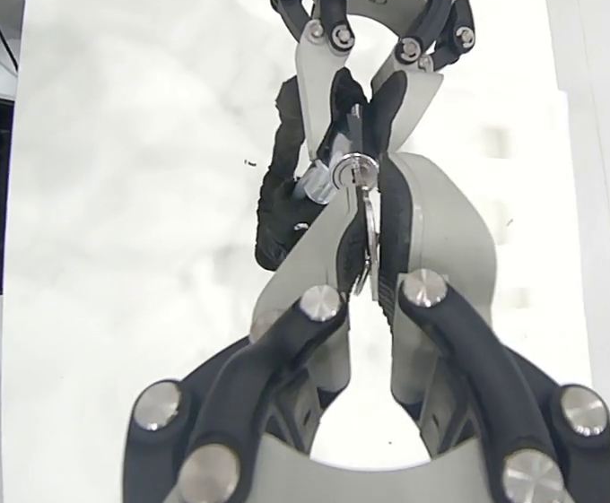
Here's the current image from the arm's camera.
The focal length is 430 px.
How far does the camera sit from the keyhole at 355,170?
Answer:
15.9 centimetres
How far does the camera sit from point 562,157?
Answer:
45.7 centimetres
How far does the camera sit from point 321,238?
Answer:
11.0 centimetres
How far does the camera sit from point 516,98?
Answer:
45.1 centimetres
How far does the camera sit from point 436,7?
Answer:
16.1 centimetres
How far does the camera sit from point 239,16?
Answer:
44.1 centimetres
